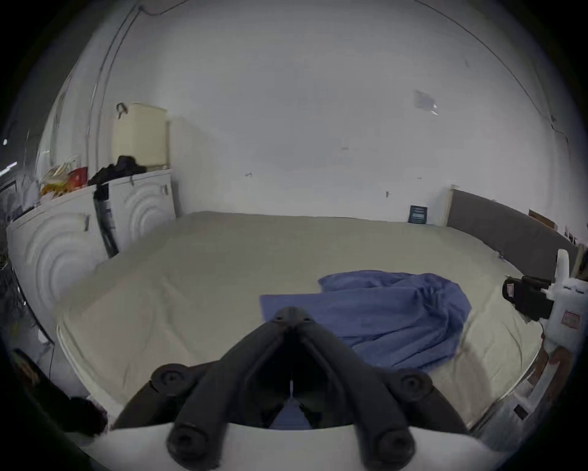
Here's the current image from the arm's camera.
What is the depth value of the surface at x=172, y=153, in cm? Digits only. 105.7
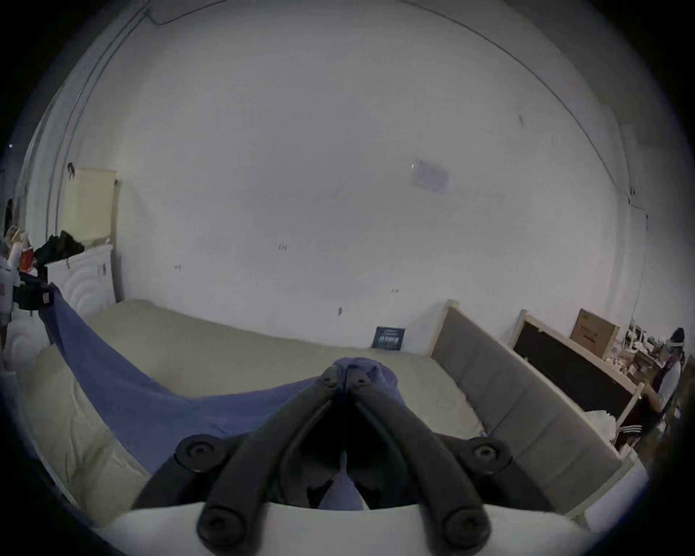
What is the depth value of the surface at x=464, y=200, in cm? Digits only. 98.1
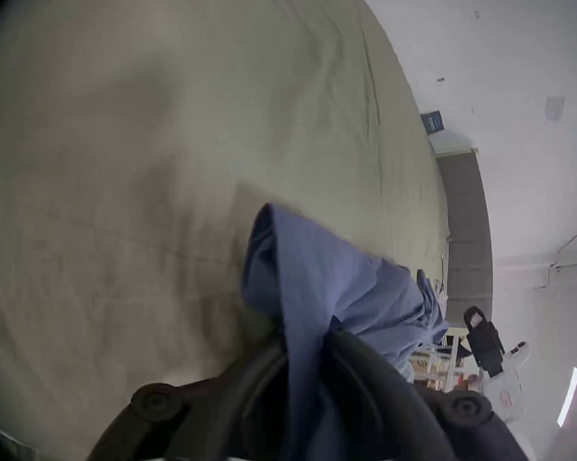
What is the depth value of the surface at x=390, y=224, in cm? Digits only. 26.3
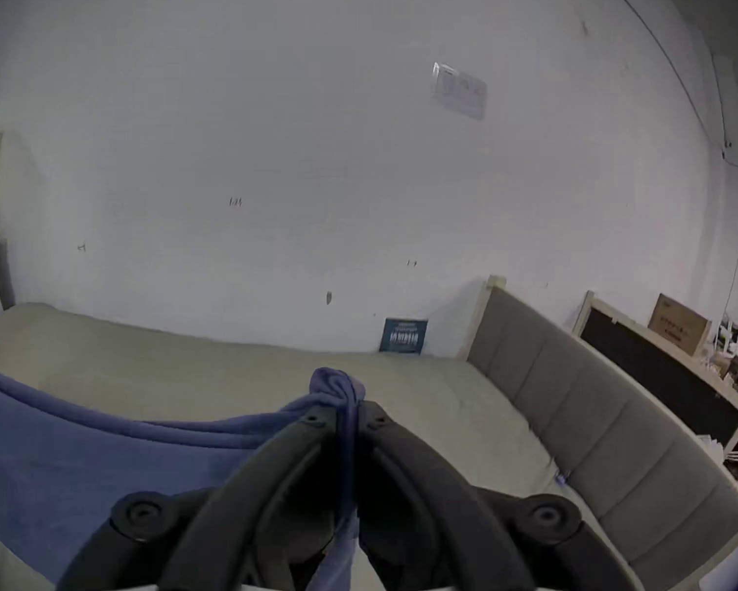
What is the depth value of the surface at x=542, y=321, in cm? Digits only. 73.5
